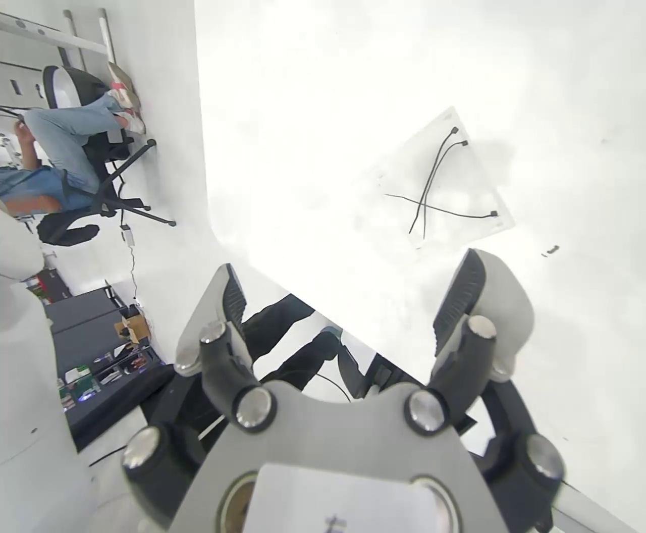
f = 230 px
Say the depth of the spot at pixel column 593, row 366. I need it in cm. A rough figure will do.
18 cm

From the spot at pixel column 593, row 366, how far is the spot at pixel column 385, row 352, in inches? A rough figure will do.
7 in

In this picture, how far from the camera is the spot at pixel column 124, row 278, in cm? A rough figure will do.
330 cm

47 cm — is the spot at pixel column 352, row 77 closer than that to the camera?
yes

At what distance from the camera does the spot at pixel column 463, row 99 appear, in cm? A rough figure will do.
17 cm

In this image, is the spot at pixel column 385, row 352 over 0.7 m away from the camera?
no

